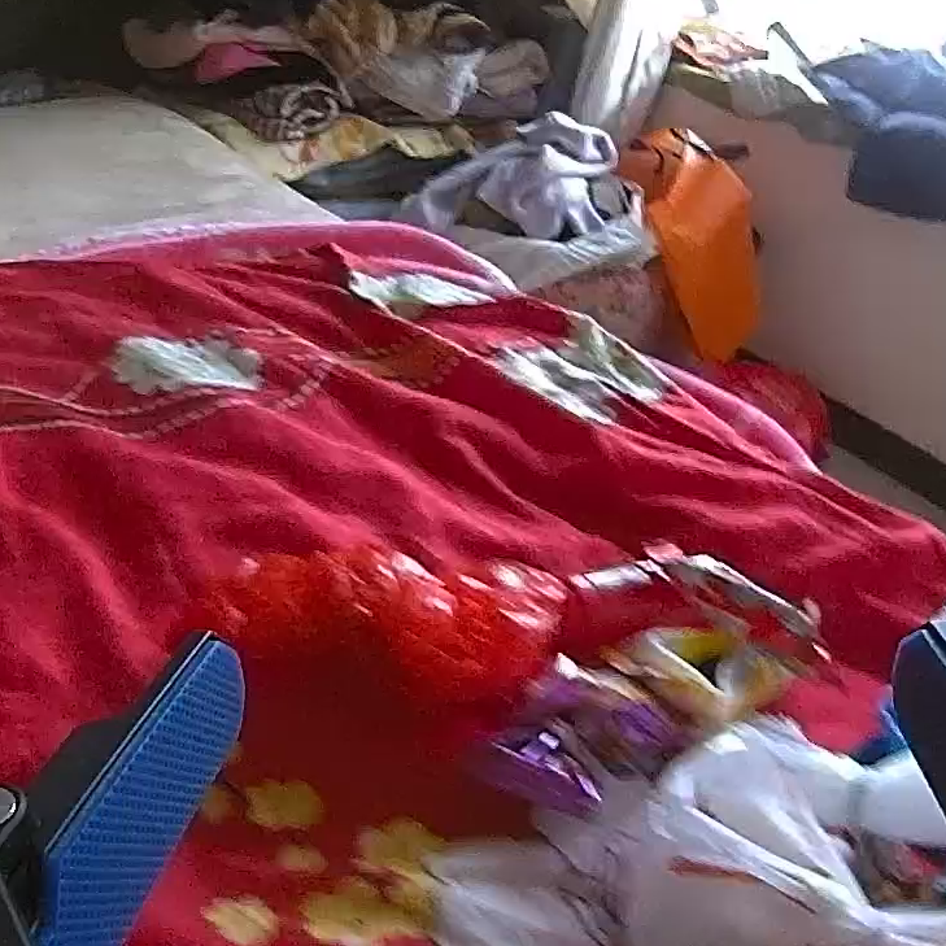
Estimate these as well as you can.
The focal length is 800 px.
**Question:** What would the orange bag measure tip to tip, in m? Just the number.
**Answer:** 0.490

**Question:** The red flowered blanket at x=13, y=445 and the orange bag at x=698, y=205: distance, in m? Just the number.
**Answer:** 1.394

